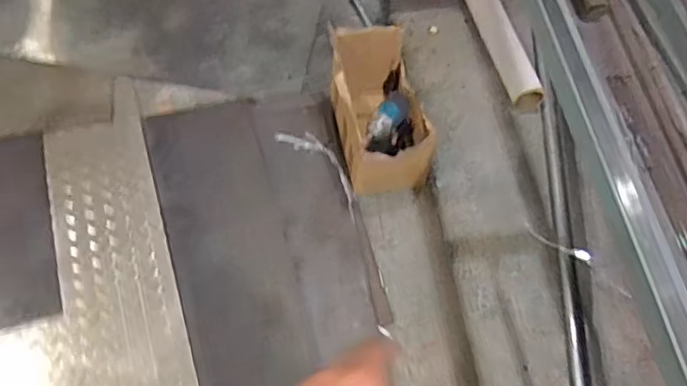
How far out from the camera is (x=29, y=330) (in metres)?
1.316

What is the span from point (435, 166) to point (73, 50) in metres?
1.151

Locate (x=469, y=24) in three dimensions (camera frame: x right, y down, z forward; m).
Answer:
(0.425, -0.566, 2.031)

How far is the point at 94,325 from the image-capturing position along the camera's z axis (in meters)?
1.331

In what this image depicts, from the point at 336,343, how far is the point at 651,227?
743 millimetres

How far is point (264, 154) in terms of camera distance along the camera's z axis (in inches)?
63.16

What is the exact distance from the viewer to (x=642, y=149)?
1.749 meters

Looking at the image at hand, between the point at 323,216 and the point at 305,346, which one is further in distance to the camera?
the point at 323,216

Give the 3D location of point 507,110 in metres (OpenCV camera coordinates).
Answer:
(0.497, -0.247, 1.805)

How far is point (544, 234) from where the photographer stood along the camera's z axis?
1.543 m

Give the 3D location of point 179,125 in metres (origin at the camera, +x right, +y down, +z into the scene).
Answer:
(-0.456, -0.186, 1.681)

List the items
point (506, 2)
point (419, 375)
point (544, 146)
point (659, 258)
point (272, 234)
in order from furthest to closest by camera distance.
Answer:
point (506, 2)
point (544, 146)
point (272, 234)
point (419, 375)
point (659, 258)

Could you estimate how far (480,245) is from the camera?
152.8 cm

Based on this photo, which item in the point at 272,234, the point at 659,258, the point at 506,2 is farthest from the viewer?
the point at 506,2

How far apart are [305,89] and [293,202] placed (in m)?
0.430

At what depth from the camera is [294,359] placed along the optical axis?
1322 millimetres

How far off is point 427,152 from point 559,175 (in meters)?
0.432

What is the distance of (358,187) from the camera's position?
1.556 meters

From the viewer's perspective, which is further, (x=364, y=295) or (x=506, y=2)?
(x=506, y=2)

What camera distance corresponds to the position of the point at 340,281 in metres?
1.422

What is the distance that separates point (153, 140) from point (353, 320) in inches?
29.59

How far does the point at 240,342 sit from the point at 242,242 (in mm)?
253

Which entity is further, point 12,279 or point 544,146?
point 544,146
